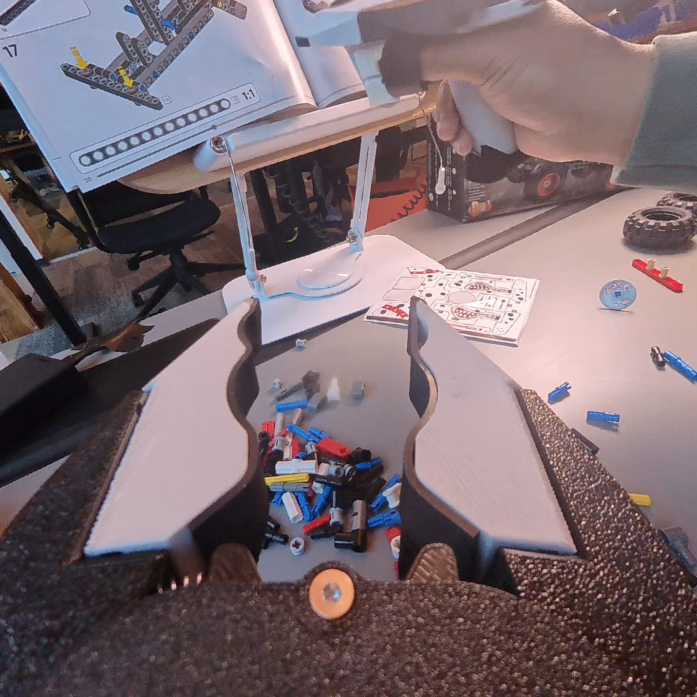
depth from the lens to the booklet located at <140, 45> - 25 centimeters
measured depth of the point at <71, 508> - 7 centimeters
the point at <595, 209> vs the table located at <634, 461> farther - the point at <595, 209>
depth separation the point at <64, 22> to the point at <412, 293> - 14 centimeters
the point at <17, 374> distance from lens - 33 centimeters
